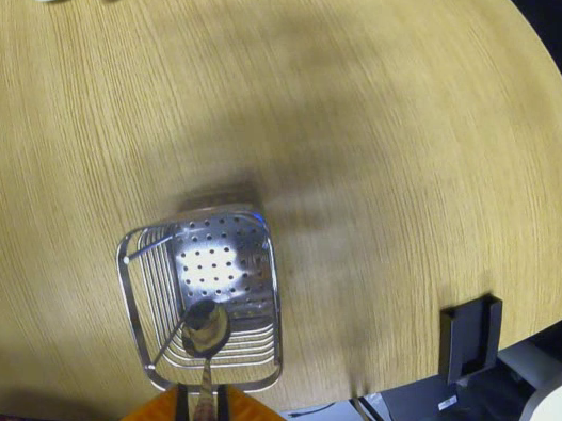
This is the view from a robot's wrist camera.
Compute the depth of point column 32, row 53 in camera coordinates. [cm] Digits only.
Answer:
23.6
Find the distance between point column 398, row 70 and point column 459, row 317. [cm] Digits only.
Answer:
22.2
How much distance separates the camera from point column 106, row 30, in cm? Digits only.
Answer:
23.7
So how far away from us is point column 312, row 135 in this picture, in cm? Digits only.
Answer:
24.5
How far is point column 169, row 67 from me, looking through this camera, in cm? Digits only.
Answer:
24.0
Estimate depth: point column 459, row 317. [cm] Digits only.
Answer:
24.6
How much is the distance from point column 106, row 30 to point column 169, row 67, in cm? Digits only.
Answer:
8.0
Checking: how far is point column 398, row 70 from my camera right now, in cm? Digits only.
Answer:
24.3
